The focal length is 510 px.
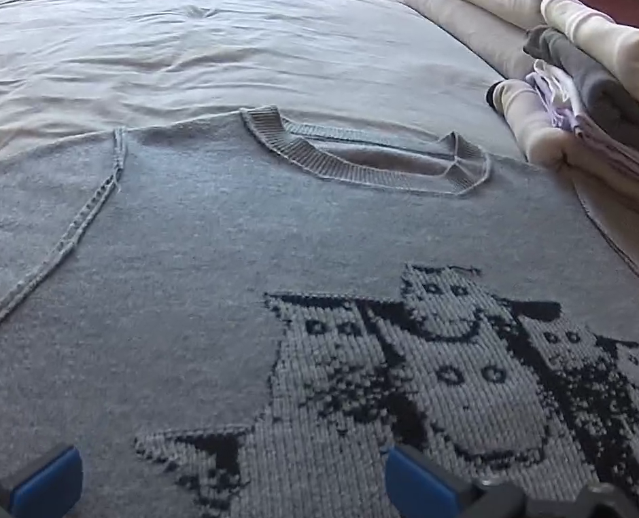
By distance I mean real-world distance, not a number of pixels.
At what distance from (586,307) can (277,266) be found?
0.184 metres

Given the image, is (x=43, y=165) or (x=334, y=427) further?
(x=43, y=165)

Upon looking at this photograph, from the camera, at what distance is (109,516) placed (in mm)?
129

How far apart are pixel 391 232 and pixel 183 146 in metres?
0.142

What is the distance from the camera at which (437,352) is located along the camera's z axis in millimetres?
211

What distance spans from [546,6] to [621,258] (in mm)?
269

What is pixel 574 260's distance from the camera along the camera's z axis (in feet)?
1.022

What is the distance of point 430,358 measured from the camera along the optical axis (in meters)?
0.207

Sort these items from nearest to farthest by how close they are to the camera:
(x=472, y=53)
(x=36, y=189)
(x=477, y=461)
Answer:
(x=477, y=461) → (x=36, y=189) → (x=472, y=53)

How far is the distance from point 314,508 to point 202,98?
1.112ft

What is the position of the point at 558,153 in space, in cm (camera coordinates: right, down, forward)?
(21.0, -9.7, 40.3)

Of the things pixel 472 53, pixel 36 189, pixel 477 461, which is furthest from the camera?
pixel 472 53

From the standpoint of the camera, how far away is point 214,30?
576mm

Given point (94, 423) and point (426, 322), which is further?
point (426, 322)

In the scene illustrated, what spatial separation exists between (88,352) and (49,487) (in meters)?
0.080

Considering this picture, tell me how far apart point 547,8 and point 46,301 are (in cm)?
50.5

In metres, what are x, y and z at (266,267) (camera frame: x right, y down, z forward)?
(-0.024, 0.004, 0.232)

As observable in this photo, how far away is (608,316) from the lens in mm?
270

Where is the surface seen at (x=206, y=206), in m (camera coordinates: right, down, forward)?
(-0.058, -0.028, 0.263)

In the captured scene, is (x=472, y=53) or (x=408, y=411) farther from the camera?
(x=472, y=53)

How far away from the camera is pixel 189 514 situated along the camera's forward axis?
5.32 inches

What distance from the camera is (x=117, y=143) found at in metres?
0.299

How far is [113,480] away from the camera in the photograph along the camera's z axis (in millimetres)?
138
